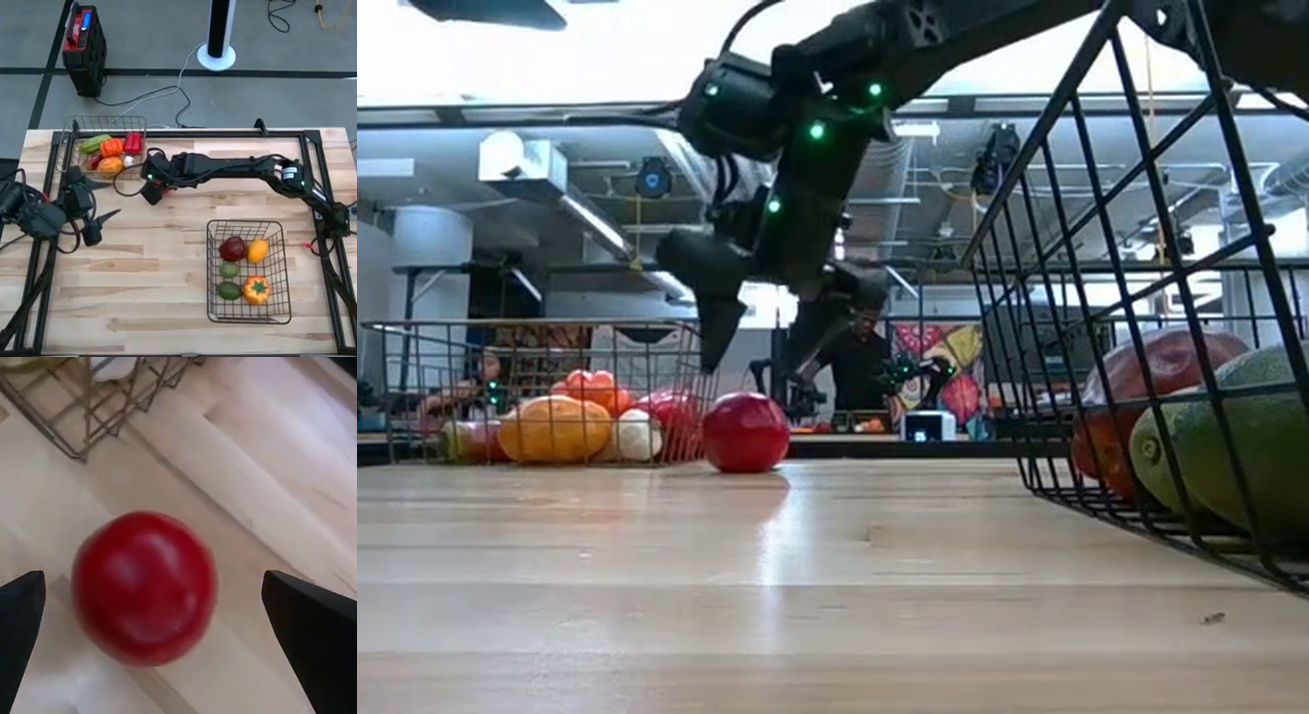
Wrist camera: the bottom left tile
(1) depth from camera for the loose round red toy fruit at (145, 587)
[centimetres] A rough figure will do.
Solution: 13 centimetres.
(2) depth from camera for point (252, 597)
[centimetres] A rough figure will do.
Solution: 20 centimetres.
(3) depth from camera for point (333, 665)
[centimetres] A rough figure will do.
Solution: 8 centimetres.
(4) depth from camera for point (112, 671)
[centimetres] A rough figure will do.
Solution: 17 centimetres.
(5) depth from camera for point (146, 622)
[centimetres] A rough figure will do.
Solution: 13 centimetres.
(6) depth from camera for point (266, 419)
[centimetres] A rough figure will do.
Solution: 22 centimetres.
